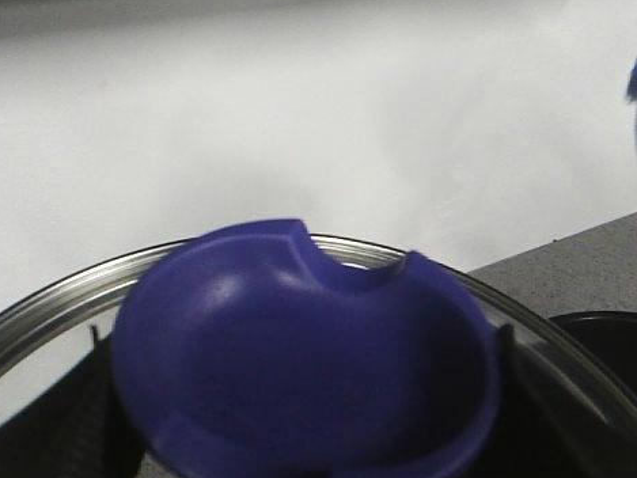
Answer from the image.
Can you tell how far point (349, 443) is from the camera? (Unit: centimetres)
9.5 centimeters
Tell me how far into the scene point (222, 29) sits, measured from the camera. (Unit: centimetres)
36.7 centimeters
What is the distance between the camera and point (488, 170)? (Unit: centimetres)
54.5 centimeters
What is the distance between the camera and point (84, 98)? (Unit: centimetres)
34.9 centimeters
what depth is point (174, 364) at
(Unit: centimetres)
9.9 centimeters
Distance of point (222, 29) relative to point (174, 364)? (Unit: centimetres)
30.2 centimeters
